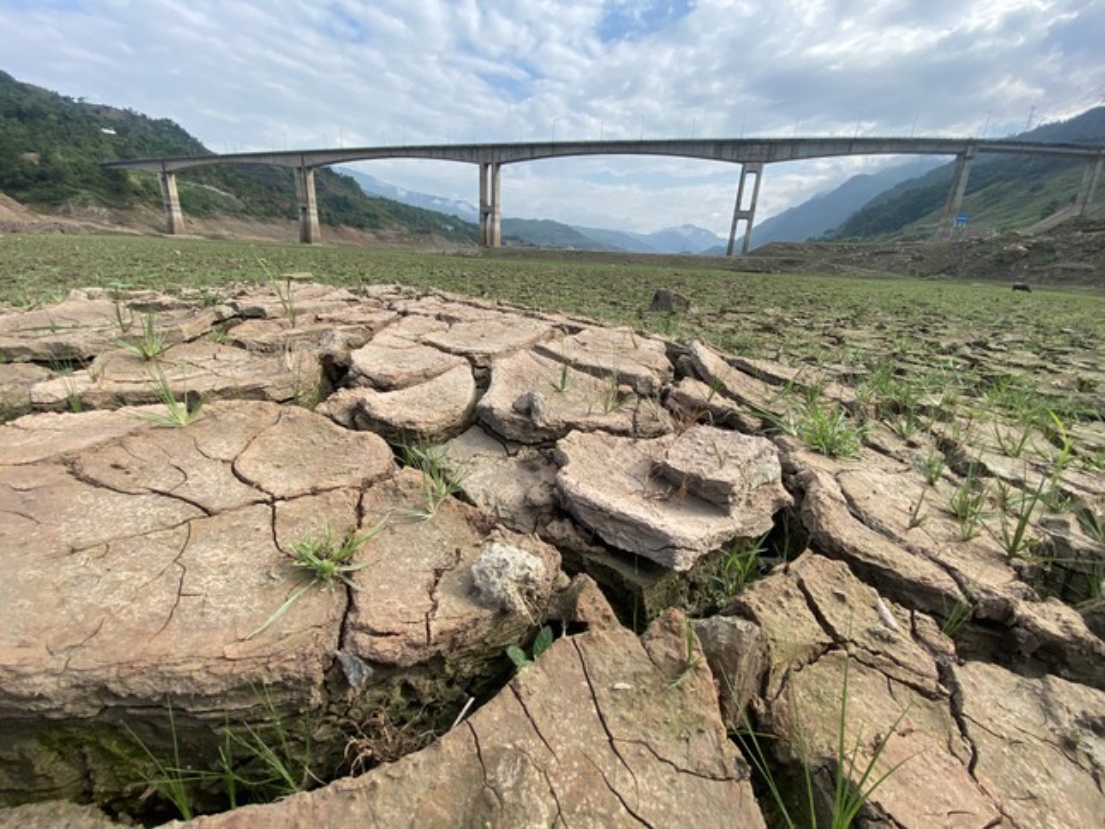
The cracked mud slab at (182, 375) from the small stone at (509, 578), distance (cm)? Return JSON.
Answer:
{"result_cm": 70.2}
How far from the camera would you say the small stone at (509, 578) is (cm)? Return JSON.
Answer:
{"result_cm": 57.5}
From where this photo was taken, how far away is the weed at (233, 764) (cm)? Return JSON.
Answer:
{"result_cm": 50.1}
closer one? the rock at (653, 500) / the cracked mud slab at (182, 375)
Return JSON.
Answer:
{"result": "rock"}
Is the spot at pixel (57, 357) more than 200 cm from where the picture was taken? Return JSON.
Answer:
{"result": false}
